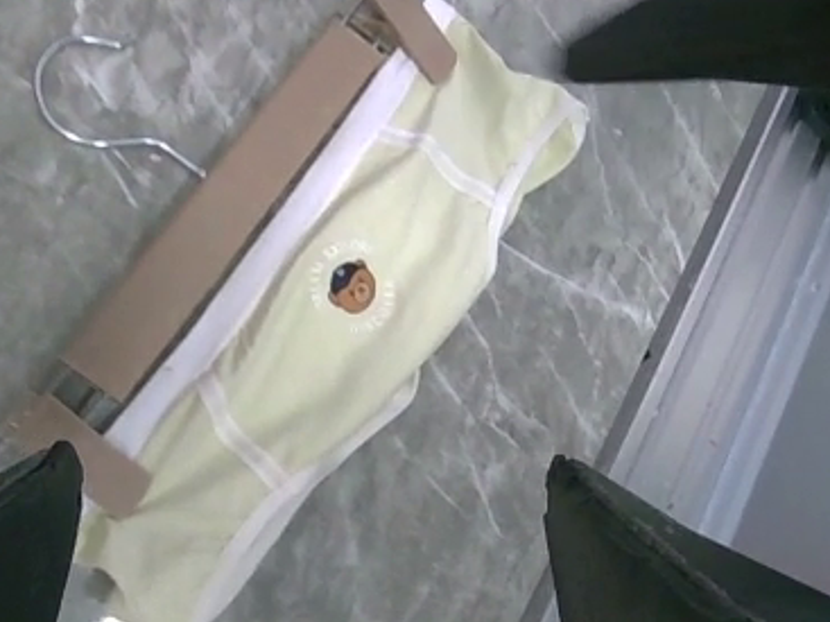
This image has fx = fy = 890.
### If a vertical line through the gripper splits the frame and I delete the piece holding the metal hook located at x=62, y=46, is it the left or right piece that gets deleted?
left

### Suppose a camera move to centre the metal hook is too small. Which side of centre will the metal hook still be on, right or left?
left

